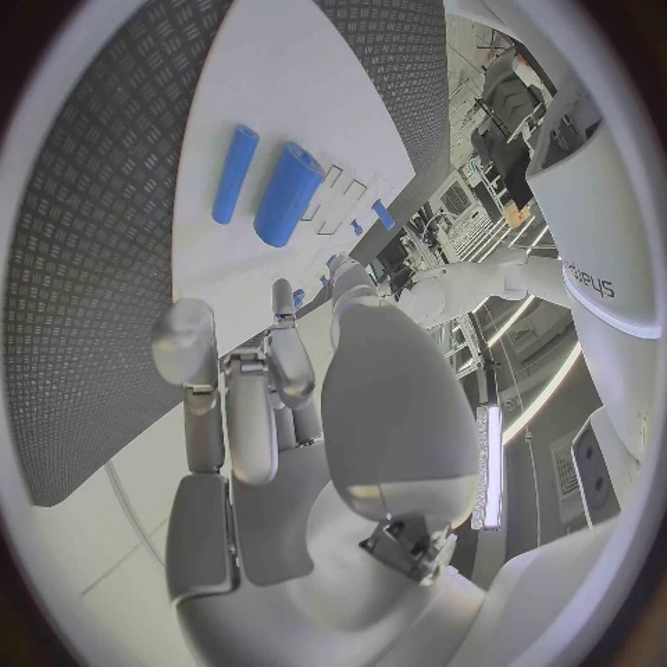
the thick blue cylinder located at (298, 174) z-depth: 10.2 centimeters.
